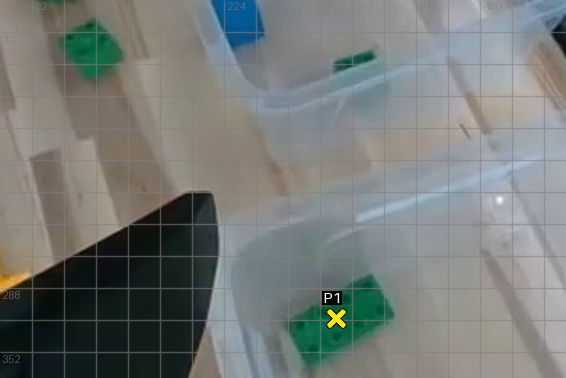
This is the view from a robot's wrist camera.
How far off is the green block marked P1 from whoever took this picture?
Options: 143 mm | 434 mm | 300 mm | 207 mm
434 mm
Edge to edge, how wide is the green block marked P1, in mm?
33 mm
